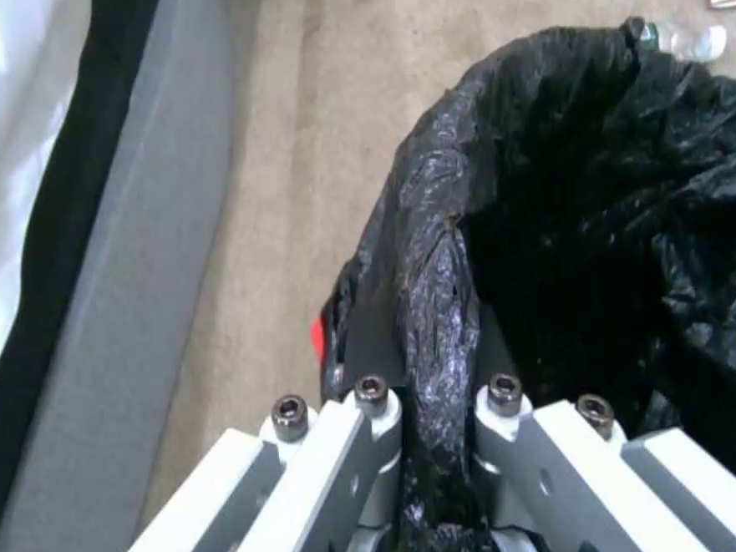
- Which is the far one, the spot at pixel 26,97 or the spot at pixel 169,178?
- The spot at pixel 169,178.
- Which is closer to where the photo was taken from, the spot at pixel 158,77 or the spot at pixel 652,259?
- The spot at pixel 652,259.
- Distance, the spot at pixel 26,97 to the spot at pixel 652,259?
- Approximately 18 inches.
